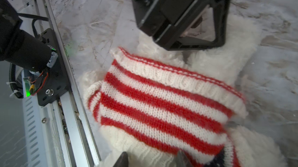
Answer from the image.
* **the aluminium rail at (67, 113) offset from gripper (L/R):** 159 millimetres left.
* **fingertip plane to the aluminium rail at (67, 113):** 121 millimetres.
